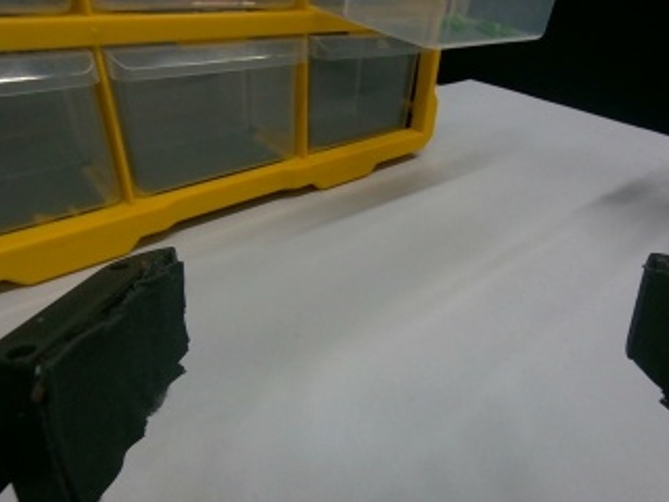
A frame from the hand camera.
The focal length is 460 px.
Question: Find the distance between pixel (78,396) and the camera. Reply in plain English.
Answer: 2.4 inches from the camera.

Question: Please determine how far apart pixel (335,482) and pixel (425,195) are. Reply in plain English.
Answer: Just about 9.3 inches.

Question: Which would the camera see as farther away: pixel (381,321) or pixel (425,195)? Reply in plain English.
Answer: It would be pixel (425,195).

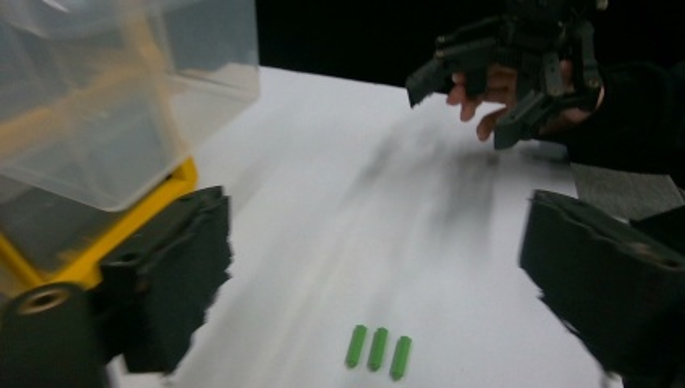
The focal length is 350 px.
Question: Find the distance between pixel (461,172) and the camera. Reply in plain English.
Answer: 14.0 inches from the camera.

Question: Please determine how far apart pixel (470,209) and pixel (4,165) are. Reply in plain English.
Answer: Just about 12.0 inches.

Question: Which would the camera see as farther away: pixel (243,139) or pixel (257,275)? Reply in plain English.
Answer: It would be pixel (243,139).

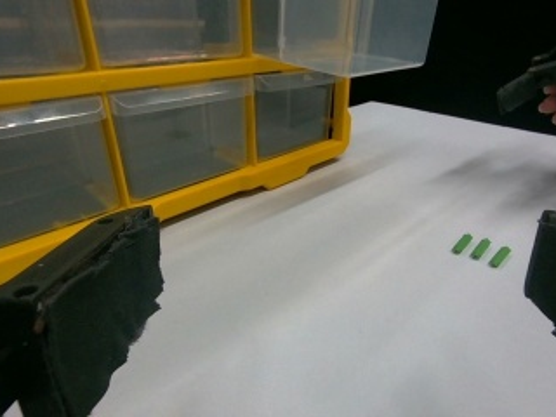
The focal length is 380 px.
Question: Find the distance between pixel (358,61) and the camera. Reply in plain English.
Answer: 10.1 inches from the camera.

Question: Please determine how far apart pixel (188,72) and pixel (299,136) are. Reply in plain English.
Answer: Just about 5.8 inches.

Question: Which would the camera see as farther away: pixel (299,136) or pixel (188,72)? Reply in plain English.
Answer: It would be pixel (299,136).

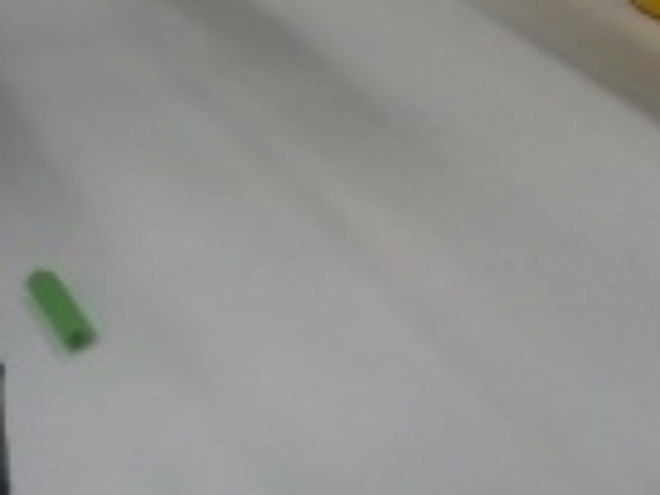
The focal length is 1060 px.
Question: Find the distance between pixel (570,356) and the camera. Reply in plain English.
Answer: 8.5 inches from the camera.

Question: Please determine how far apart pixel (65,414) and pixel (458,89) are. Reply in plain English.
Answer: Just about 5.9 inches.

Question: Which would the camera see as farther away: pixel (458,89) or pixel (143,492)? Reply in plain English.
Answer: It would be pixel (458,89).

